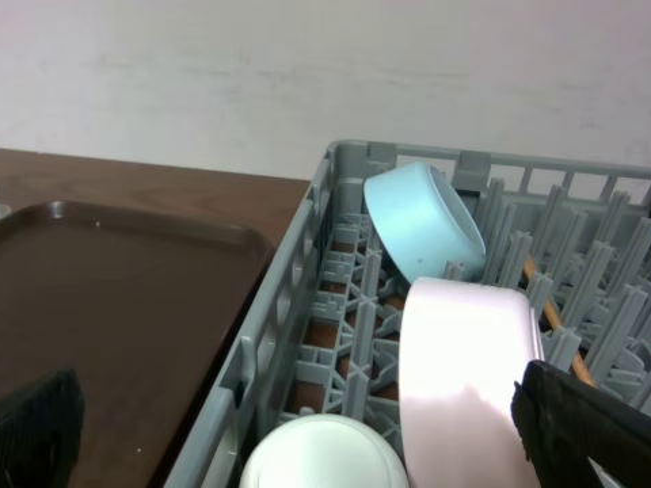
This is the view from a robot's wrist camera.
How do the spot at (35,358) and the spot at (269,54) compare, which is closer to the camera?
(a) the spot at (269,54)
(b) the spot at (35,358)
(b)
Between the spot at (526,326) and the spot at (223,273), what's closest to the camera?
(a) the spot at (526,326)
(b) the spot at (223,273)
(a)
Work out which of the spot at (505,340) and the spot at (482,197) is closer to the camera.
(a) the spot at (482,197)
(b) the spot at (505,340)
(b)
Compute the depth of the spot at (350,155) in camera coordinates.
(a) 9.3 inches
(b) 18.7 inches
(b)
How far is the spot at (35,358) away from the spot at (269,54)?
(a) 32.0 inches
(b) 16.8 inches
(b)
